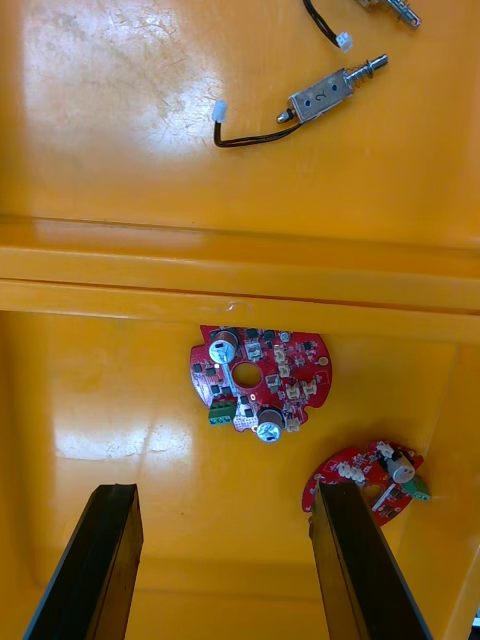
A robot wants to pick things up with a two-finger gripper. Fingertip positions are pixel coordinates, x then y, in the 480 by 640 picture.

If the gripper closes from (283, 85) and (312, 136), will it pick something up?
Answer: Yes

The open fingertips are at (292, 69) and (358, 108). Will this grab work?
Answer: Yes

